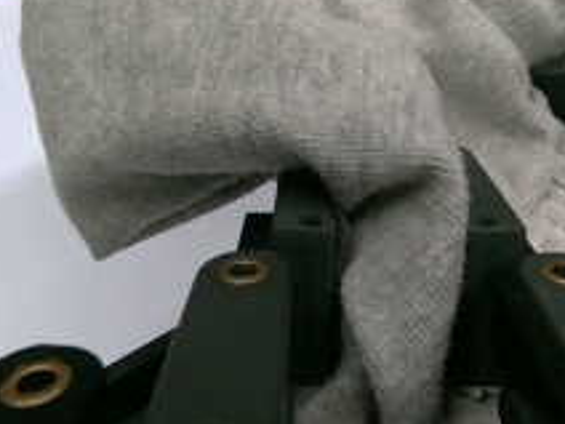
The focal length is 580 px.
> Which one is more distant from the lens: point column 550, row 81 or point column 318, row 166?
Between point column 550, row 81 and point column 318, row 166, the greater distance from the camera belongs to point column 550, row 81.
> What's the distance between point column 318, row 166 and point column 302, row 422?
Measured point to point, point column 318, row 166 and point column 302, row 422 are 3.7 cm apart.
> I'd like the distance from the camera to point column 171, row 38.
Point column 171, row 38 lies at roughly 8.8 cm from the camera.
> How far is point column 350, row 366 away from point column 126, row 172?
In the real scene, point column 350, row 366 and point column 126, row 172 are separated by 4.7 cm, point to point.
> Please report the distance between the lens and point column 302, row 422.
From the viewpoint of this photo, point column 302, row 422 is 8.4 cm away.
